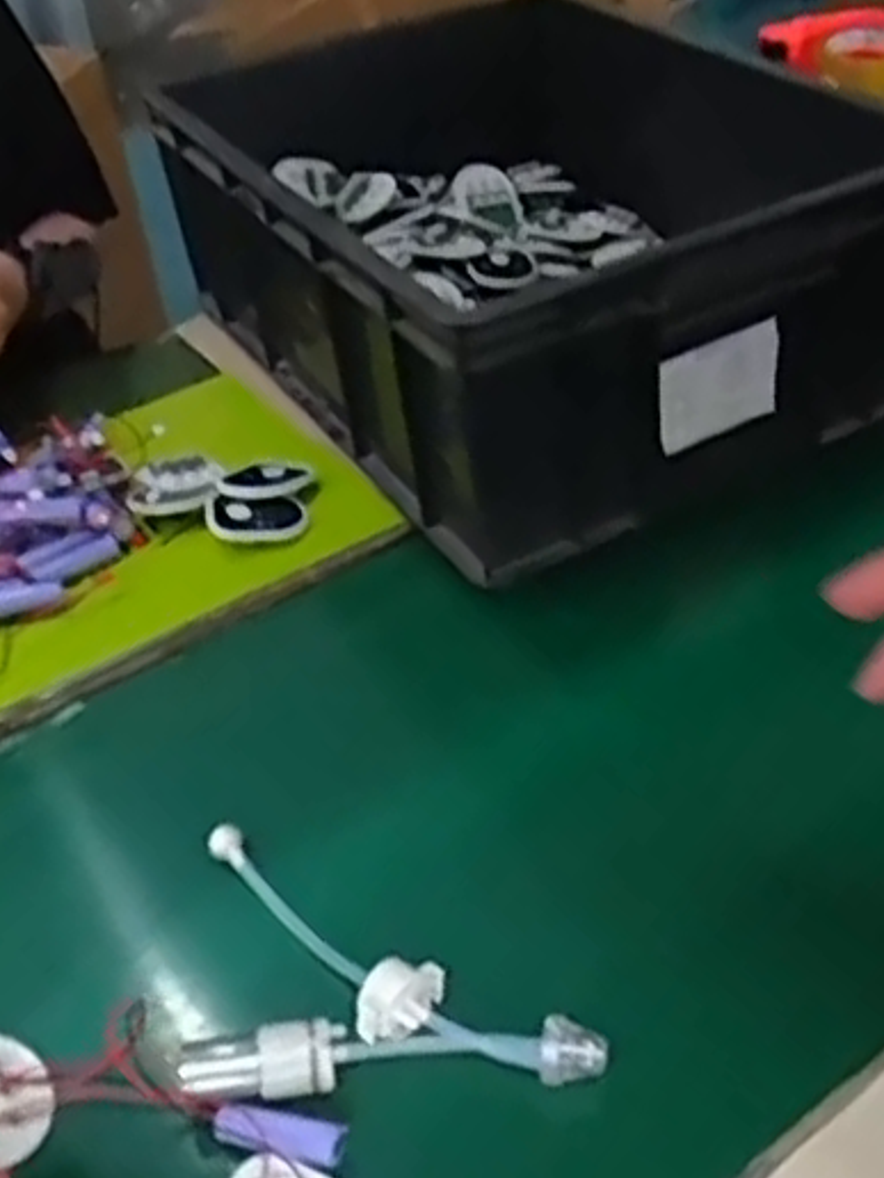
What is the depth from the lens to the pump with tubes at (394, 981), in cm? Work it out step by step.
Edges: (212, 829), (605, 1070)
Actual span parallel to the image plane ≈ 18.8 cm
Span in pixels = √((605 - 212)² + (1070 - 829)²) = 461 px
Focal length ≈ 1330 px
Depth = focal length × actual span / span in pixels = 1330 × 18.8 / 461 = 54.2 cm
